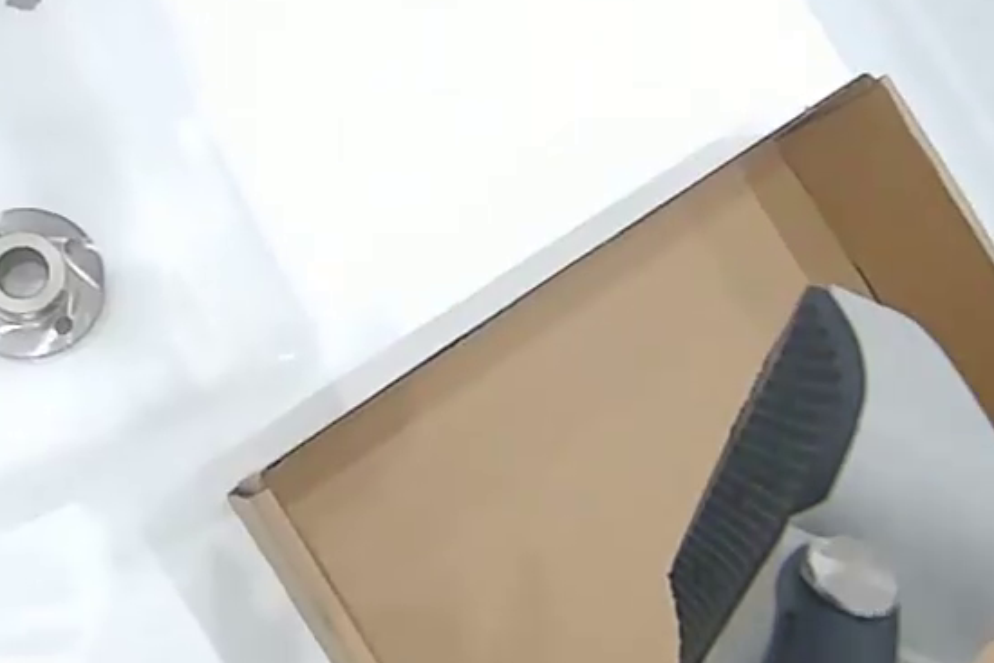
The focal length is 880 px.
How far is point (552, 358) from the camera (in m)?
0.358
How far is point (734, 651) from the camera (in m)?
0.077
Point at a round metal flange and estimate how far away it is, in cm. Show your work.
Location: (28, 271)
Endpoints: (26, 208), (26, 358)
Apparent span = 358 - 208 = 150 px
Physical span ≈ 5.5 cm
Distance from the camera = focal length * physical span / apparent span = 880 * 5.5 / 150 = 32.3 cm
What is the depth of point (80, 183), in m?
0.335
